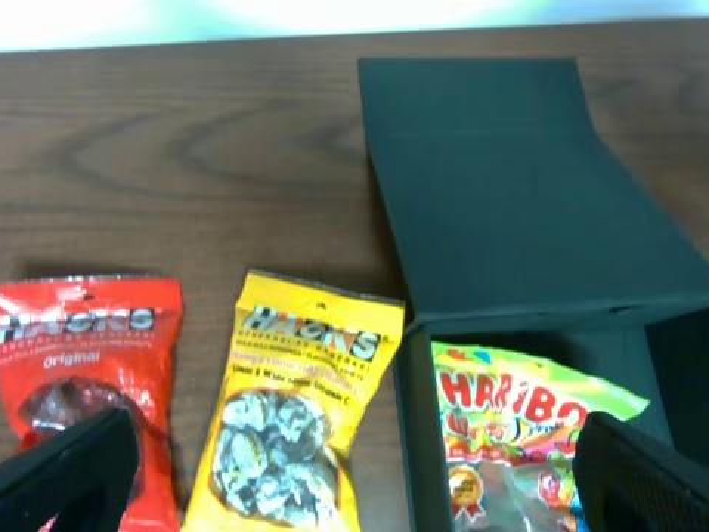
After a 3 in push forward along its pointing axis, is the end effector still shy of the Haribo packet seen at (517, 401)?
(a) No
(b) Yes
(b)

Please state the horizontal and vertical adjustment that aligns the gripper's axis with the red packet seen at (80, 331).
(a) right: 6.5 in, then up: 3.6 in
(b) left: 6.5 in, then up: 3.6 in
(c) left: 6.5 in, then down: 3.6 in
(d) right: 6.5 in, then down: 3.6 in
(c)

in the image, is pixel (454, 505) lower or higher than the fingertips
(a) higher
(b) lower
(b)

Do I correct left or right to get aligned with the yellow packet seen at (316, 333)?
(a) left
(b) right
(a)

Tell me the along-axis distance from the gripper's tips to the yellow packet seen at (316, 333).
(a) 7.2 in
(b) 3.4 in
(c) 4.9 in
(a)

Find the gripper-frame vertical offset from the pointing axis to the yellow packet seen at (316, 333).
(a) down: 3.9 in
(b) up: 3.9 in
(a)

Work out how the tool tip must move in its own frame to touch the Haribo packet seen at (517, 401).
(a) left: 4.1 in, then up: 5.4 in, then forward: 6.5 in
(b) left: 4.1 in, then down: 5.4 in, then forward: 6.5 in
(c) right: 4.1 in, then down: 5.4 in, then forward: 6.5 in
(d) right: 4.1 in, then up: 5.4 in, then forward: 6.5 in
(c)

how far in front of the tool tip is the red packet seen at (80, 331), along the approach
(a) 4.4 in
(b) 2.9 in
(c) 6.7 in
(c)

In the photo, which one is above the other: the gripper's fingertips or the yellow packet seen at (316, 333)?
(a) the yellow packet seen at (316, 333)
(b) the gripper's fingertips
(a)

